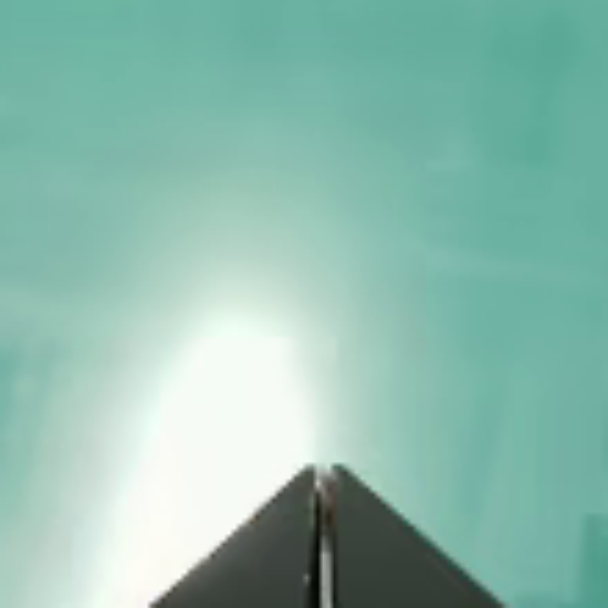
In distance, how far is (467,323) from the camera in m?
0.400

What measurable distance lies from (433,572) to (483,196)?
28.1cm

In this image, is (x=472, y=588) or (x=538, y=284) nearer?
(x=472, y=588)

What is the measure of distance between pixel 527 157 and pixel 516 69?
0.098ft

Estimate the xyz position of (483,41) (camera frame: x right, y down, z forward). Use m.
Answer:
(0.058, -0.085, 0.416)

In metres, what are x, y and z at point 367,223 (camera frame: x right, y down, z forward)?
(0.021, -0.026, 0.413)

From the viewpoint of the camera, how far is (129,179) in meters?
0.438

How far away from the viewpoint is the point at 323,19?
1.413 feet

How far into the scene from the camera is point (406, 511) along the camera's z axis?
39.1 centimetres

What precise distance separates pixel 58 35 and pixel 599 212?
7.96 inches

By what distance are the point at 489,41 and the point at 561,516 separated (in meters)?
0.154

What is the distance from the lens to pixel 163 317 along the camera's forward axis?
425 millimetres

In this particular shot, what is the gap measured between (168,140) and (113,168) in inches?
0.86

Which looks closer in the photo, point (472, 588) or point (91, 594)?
point (472, 588)

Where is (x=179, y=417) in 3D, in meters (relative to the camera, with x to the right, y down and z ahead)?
(-0.041, 0.037, 0.417)

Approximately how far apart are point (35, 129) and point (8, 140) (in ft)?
0.037

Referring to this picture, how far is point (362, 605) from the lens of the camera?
0.139 metres

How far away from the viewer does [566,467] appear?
0.384 meters

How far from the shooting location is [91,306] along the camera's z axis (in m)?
0.432

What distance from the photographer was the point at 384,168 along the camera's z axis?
415mm
